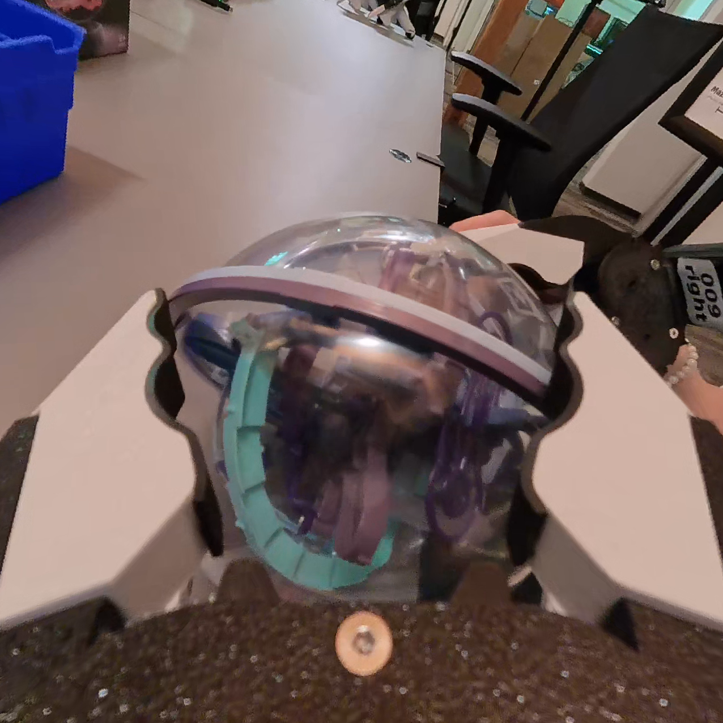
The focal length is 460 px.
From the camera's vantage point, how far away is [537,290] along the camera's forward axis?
0.240m

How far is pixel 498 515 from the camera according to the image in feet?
0.456

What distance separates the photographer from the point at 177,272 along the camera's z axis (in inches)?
12.48

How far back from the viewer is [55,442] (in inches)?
3.17

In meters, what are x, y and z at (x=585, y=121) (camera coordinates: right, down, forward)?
(0.557, -0.599, 1.087)

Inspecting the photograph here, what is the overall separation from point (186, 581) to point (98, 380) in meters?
0.044

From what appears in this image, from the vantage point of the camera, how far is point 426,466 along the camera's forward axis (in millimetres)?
133

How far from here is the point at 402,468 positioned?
134mm

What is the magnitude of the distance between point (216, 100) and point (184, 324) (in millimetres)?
509

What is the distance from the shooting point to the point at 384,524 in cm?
13.8

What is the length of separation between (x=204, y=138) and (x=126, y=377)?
0.451m

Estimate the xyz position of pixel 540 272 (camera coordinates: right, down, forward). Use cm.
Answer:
(9.1, -4.6, 22.8)

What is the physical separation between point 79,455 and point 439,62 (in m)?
1.622

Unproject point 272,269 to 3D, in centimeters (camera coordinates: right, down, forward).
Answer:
(-2.5, -2.6, 12.6)

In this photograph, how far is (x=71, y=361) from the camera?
0.244 metres

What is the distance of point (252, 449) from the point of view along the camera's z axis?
14.3cm
